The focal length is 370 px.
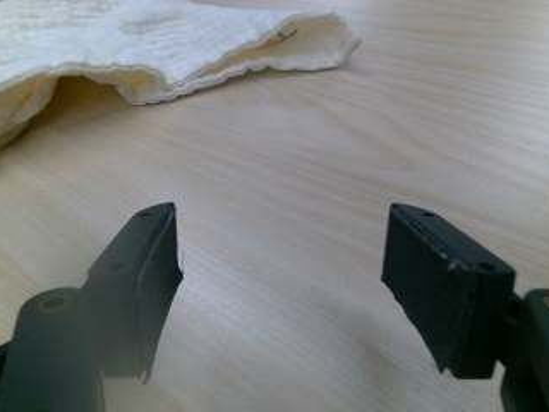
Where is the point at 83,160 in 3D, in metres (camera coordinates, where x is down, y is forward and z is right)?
(-0.024, 0.186, -0.099)

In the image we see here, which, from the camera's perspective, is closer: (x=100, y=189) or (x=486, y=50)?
(x=100, y=189)

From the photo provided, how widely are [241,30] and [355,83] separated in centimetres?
7.6

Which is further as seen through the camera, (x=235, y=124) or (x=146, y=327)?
(x=235, y=124)

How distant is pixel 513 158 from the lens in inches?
6.61

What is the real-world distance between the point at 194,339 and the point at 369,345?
5.9cm

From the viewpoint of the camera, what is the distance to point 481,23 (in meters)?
0.233

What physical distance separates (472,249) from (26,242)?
17.0 centimetres

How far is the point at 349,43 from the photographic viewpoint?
8.71 inches

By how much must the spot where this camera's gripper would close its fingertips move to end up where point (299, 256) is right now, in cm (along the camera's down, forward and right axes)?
(1.3, 3.3, 0.9)

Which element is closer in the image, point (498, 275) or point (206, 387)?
point (498, 275)

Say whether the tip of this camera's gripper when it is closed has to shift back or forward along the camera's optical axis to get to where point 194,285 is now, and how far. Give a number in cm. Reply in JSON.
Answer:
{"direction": "forward", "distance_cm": 2.8}

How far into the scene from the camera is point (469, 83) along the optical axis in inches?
7.89

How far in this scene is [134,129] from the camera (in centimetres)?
19.8

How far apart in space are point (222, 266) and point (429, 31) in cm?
19.4

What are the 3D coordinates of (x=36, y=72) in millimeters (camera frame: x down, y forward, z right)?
(-65, 172, -116)

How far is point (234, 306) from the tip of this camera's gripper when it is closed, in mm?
40

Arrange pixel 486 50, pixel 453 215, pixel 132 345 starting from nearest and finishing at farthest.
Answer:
pixel 132 345
pixel 453 215
pixel 486 50

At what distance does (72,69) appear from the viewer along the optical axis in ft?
0.589

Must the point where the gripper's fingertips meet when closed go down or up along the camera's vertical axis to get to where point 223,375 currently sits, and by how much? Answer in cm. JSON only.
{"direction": "down", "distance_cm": 4.9}

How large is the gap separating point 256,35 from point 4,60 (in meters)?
0.133

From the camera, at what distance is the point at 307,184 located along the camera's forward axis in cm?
16.7

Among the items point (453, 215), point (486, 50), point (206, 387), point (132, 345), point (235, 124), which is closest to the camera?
point (132, 345)

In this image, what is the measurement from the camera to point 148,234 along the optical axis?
7.1 centimetres

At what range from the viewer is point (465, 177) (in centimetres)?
16.3

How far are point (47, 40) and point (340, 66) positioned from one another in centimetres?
16.9

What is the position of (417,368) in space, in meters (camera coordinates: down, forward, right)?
(0.051, 0.120, 0.045)
